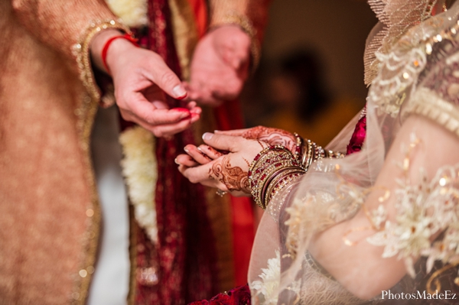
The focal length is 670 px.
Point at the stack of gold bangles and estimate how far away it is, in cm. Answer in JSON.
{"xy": [282, 167], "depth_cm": 89.4}
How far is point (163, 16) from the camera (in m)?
1.202
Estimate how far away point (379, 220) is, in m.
0.780
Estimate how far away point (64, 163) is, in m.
1.200
